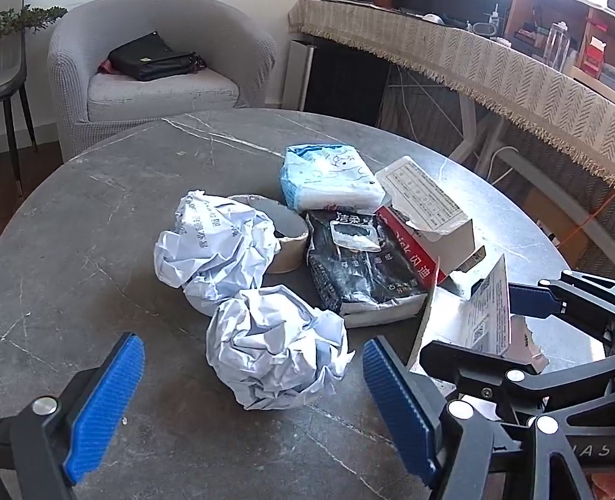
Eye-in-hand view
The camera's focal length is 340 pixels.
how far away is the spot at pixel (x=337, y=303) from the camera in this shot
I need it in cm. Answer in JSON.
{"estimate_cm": 16.0}

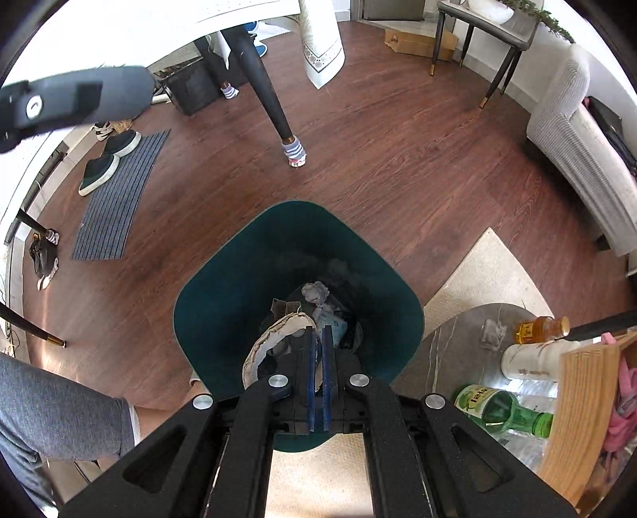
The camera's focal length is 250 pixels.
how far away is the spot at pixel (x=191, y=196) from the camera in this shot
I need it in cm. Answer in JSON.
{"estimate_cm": 62.3}

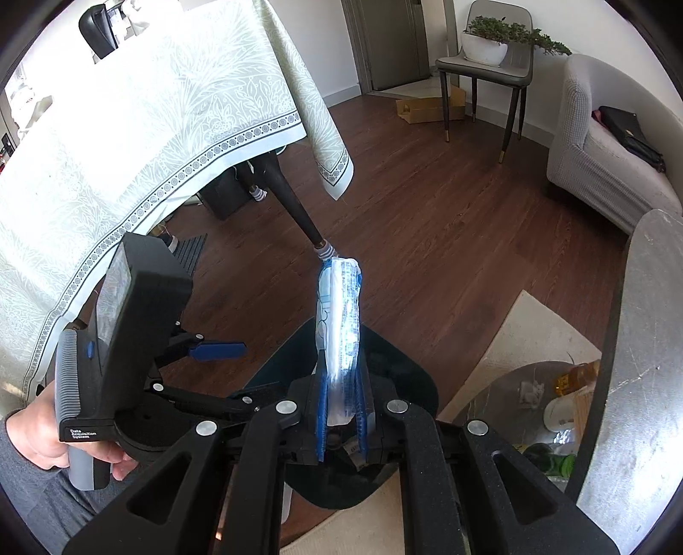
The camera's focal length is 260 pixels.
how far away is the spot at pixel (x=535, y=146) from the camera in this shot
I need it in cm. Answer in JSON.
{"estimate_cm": 98.0}

